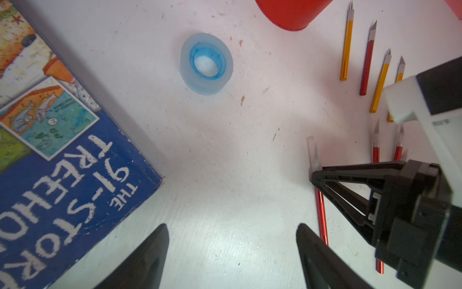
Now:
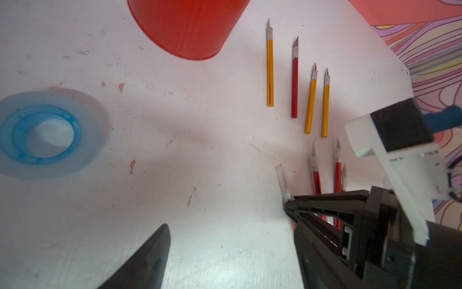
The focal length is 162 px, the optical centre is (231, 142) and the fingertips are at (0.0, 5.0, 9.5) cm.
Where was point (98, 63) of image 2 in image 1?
[229, 23]
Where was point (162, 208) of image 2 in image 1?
[257, 135]
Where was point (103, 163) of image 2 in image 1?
[226, 93]
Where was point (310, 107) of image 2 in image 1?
[378, 89]
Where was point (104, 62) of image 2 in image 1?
[232, 22]
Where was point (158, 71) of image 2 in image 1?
[263, 34]
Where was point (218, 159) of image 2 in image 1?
[296, 112]
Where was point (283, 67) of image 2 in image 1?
[358, 48]
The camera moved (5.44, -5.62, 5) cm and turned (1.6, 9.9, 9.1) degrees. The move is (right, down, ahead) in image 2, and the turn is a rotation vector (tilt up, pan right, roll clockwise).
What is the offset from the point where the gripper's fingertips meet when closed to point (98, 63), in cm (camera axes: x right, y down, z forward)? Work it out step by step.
Same point in image 1: (229, 23)
Lens distortion: small
With the camera's turn undone = (229, 23) rotated by (-1.6, -9.9, -9.1) degrees = (182, 31)
Disparity in x = 182 − 98 = 84 px
Pixels from centre = 182 − 231 = -49 px
Depth = (focal length × move right − pixels from centre × move ahead) / disparity = (162 × 5.44 − (-49) × 5) / 84 = (881.28 − (-245)) / 84 = 1126.28 / 84 = 13.4 cm
Right of the camera ≈ -11.1 cm
Down from the camera ≈ -6.2 cm
From the fingertips = (right, down, depth) − fingertips = (-11.1, -6.2, 13.4) − (0.0, 5.0, 9.5) = (-11.1, -11.2, 3.9) cm
Between the fingers? no
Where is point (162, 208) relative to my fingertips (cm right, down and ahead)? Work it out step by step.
Same point in image 1: (257, 135)
Lens distortion: small
With the camera's turn undone = (257, 135) rotated by (-1.6, -9.9, -9.1) degrees = (228, 138)
Disparity in y = 138 − 208 = -70 px
Pixels from centre = 138 − 142 = -4 px
Depth = (focal length × move down − pixels from centre × move ahead) / disparity = (162 × (-5.62) − (-4) × 5) / (-70) = (-910.44 − (-20)) / (-70) = -890.44 / (-70) = 12.7 cm
Right of the camera ≈ -5.4 cm
Down from the camera ≈ 4.9 cm
From the fingertips = (right, down, depth) − fingertips = (-5.4, 4.9, 12.7) − (0.0, 5.0, 9.5) = (-5.4, -0.1, 3.2) cm
Between the fingers? no
